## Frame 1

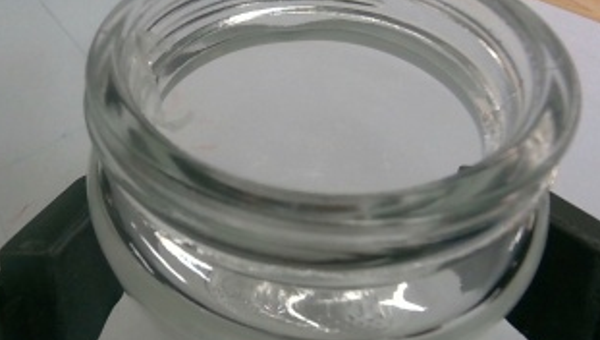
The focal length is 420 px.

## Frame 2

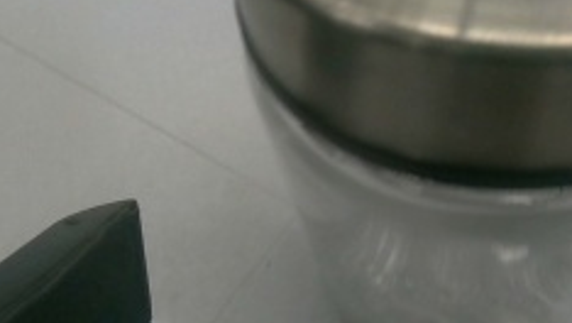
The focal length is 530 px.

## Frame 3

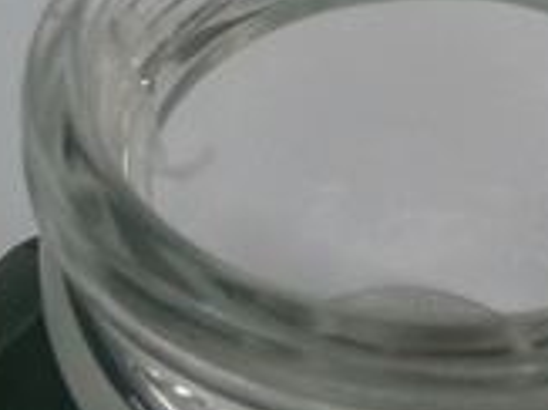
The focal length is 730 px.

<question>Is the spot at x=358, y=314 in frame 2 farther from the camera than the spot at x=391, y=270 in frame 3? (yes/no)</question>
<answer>No</answer>
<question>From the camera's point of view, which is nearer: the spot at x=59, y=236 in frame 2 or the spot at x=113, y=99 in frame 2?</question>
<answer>spot at x=59, y=236 in frame 2</answer>
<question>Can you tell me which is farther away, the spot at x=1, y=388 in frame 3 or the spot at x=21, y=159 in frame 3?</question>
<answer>spot at x=21, y=159 in frame 3</answer>
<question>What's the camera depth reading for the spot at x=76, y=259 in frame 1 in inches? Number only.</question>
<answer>2.6</answer>
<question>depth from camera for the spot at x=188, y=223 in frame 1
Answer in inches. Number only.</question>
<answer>3.1</answer>
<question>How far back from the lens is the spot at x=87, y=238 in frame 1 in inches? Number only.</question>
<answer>2.8</answer>
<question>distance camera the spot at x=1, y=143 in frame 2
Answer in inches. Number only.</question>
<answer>7.8</answer>
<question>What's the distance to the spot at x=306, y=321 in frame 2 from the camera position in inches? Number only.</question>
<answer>5.5</answer>
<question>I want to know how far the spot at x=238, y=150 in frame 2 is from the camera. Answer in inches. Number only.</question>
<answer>7.0</answer>
